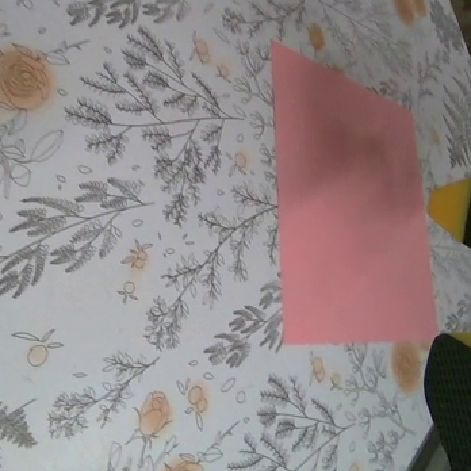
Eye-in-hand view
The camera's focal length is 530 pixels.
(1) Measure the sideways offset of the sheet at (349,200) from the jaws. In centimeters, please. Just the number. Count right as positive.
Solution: 13.5
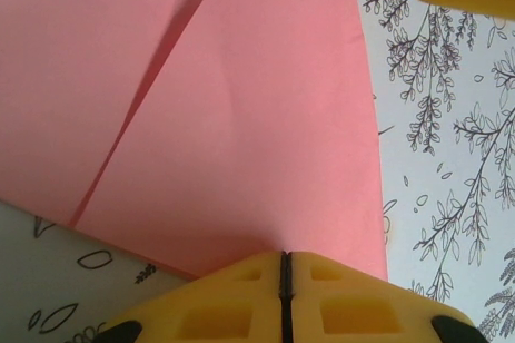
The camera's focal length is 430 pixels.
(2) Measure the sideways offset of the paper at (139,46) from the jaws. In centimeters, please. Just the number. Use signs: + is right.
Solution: -2.7
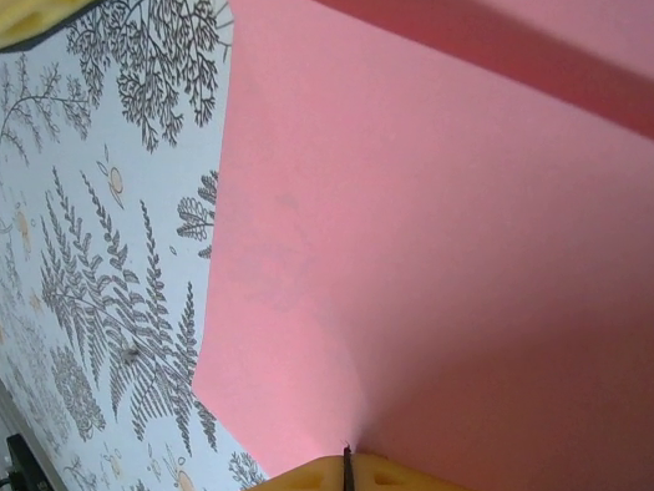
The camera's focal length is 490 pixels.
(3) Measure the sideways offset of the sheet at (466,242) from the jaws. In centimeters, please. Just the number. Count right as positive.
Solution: 1.5
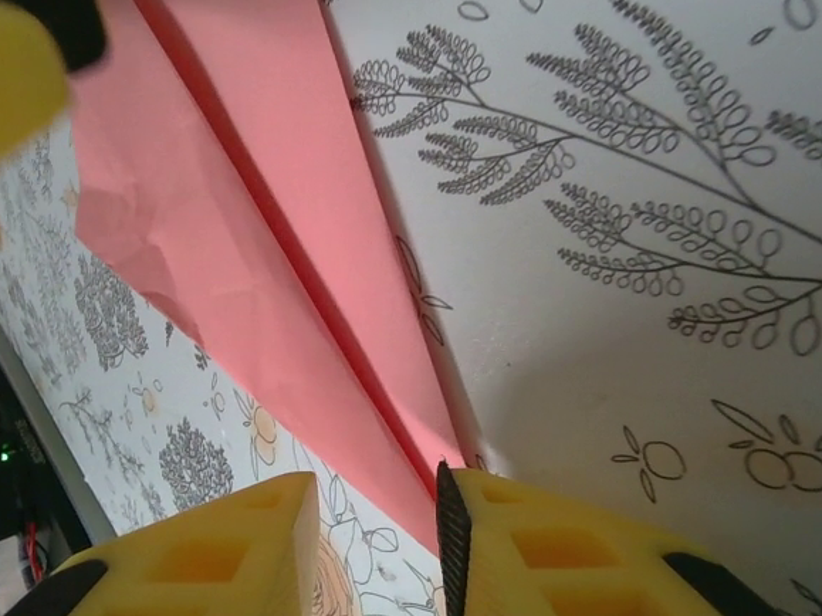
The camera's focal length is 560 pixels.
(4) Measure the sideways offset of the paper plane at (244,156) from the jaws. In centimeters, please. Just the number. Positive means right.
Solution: -3.2
